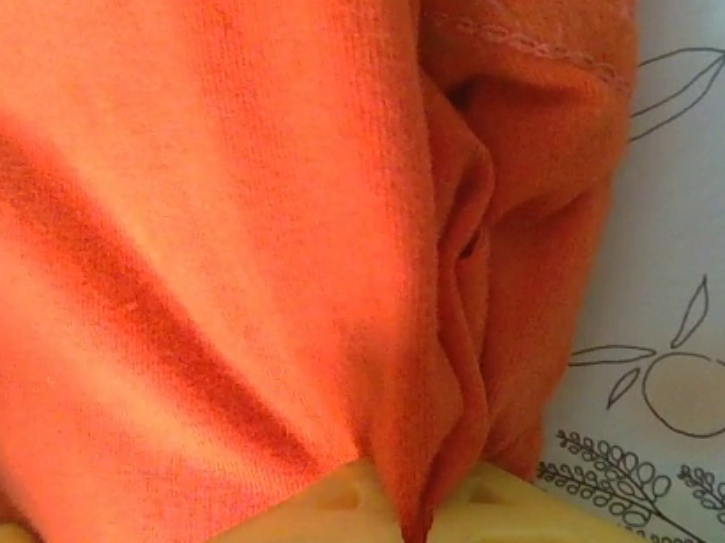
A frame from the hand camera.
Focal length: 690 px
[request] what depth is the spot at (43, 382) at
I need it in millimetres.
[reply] ~135 millimetres
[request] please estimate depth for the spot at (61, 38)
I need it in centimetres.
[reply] ~10.8 centimetres
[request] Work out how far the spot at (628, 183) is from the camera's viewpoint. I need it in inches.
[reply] ~3.3 inches
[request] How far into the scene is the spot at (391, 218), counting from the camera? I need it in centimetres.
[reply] ~7.5 centimetres
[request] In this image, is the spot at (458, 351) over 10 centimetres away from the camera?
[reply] No
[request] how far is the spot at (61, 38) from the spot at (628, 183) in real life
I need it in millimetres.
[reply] ~87 millimetres
